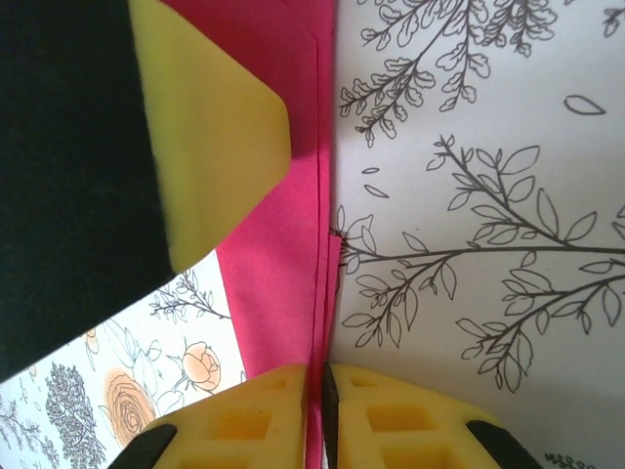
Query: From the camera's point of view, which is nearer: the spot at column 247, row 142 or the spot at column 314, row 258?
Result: the spot at column 247, row 142
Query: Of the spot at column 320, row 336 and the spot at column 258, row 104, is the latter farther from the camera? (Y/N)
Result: N
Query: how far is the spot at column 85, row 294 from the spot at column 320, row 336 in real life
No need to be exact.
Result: approximately 6 cm
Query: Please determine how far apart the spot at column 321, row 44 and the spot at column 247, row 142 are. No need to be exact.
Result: approximately 3 cm
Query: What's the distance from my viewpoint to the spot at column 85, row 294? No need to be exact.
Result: approximately 5 cm
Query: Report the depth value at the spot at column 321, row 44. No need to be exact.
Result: approximately 8 cm
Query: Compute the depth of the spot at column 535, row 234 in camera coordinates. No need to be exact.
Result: approximately 6 cm
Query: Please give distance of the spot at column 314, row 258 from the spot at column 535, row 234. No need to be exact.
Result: approximately 5 cm
